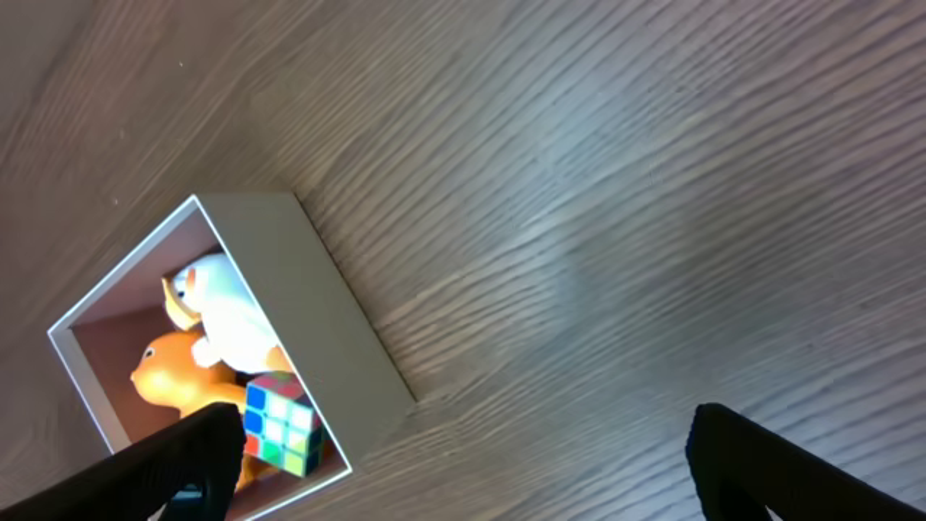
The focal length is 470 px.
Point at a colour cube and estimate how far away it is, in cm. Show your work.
Position in the image: (284, 431)
Edge pixels: (286, 374), (286, 471)
Apparent size = 471 - 374 = 97 px
Physical size: about 6.7 cm
Depth = focal length * physical size / apparent size = 470 * 6.7 / 97 = 32.5 cm
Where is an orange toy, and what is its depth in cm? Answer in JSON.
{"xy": [181, 385], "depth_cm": 35.4}
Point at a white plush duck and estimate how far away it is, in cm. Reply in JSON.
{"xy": [207, 297], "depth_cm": 31.6}
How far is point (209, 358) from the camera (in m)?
0.33
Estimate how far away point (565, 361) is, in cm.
31.1
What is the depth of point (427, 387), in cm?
35.0
